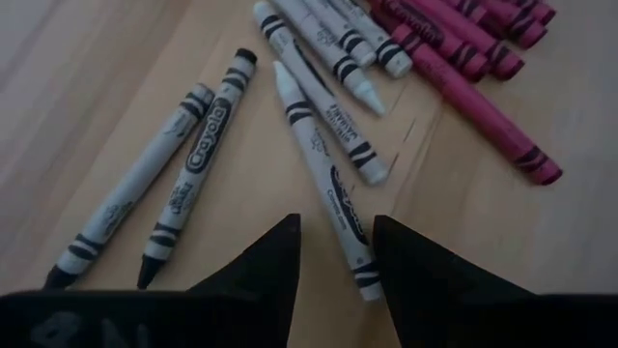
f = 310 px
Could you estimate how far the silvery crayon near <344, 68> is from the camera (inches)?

Approximately 4.5 inches

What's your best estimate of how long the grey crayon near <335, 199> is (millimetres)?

Approximately 90 millimetres

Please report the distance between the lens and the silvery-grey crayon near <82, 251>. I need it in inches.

Approximately 4.0 inches

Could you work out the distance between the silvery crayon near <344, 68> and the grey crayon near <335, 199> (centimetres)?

Approximately 4.9 centimetres

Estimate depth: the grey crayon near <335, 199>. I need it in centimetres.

Approximately 10.5 centimetres

